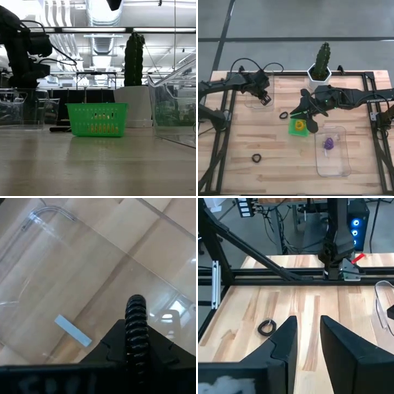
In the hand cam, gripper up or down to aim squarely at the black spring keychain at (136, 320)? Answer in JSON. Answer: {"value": "up"}
